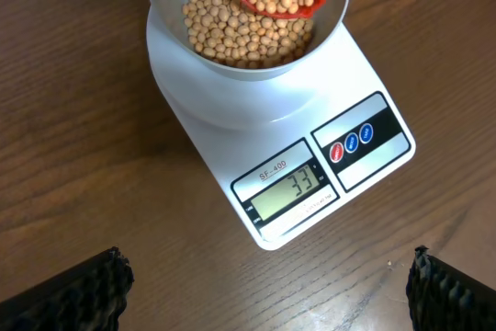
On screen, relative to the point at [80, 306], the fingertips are higher.
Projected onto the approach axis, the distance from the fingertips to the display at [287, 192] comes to 12 centimeters.
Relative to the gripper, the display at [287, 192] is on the right.
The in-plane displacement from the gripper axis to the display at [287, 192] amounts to 1 centimeter to the right and 5 centimeters down.
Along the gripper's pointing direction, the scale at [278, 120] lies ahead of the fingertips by 15 centimeters.
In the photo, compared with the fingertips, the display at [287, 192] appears higher.
